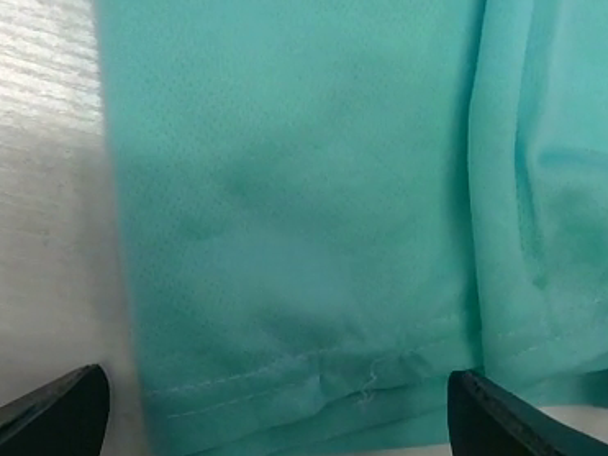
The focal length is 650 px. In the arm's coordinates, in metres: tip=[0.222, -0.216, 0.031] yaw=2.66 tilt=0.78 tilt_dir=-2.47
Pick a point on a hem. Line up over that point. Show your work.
Hem: at (253, 417)
Going straight down, the gripper lands at: (261, 366)
Error right in the picture ≈ -0.002 m
Error up in the picture ≈ -0.013 m
Picture right, in the arm's axes = (cos(yaw), sin(yaw)) = (cos(2.66), sin(2.66)) = (-0.886, 0.463)
Picture up, in the arm's axes = (-sin(yaw), cos(yaw)) = (-0.463, -0.886)
Move = error right × picture right + error up × picture up = -0.002 × (-0.886, 0.463) + (-0.013) × (-0.463, -0.886) = (0.008, 0.011) m
Target = tip + move = (0.222, -0.216) + (0.008, 0.011) = (0.230, -0.205) m
Distance to move = √(0.008² + 0.011²) = 0.014 m
Lined up before moving (within 0.02 m)? 0.014 < 0.02, so yes
